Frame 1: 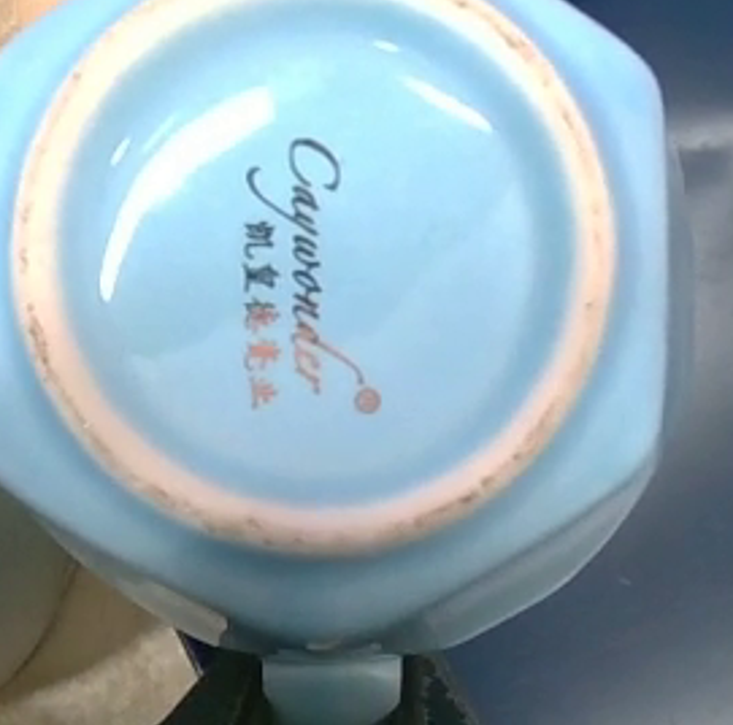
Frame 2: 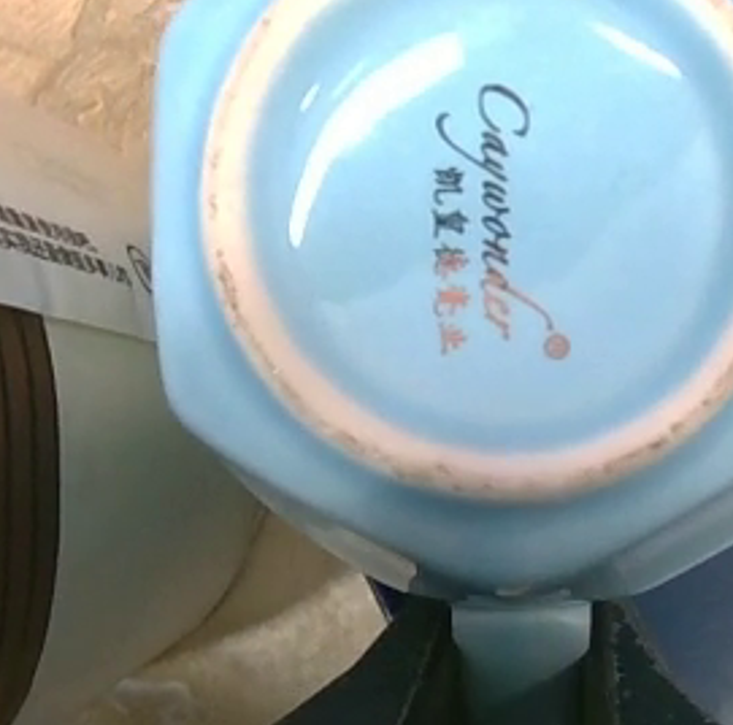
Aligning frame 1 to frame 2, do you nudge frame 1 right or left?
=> Right.
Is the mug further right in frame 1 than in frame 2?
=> No.
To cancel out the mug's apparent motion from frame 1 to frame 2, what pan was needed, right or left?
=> Right.
